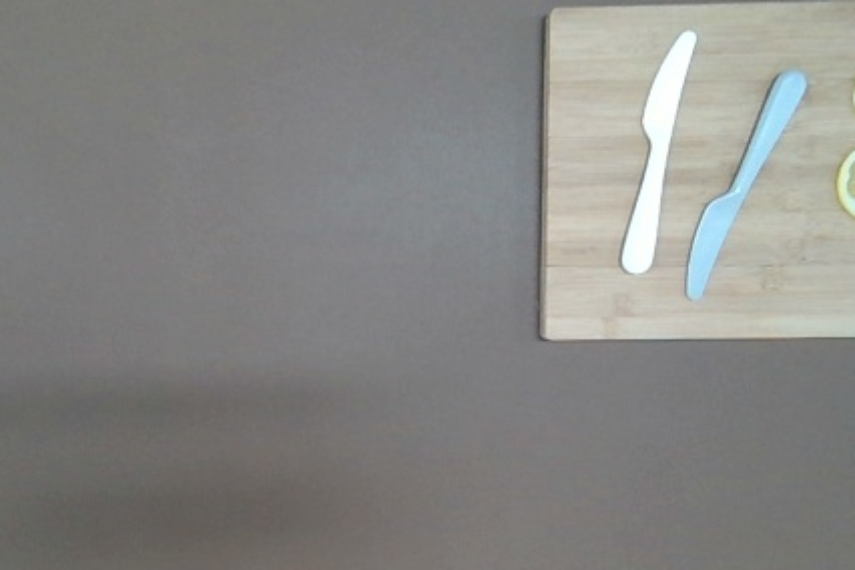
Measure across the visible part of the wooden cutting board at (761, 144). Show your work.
True size ~ 23.5 cm
Opposite edges: (761, 5), (761, 336)
Apparent size = 336 - 5 = 331 px
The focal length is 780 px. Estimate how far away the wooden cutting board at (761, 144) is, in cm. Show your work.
Distance from the camera = focal length * true size / apparent size = 780 * 23.5 / 331 = 55.4 cm
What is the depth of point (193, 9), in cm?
57.1
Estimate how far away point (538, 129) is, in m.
0.574
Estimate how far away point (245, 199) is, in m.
0.589
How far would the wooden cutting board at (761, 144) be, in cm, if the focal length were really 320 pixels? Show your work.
Distance from the camera = focal length * true size / apparent size = 320 * 23.5 / 331 = 22.7 cm
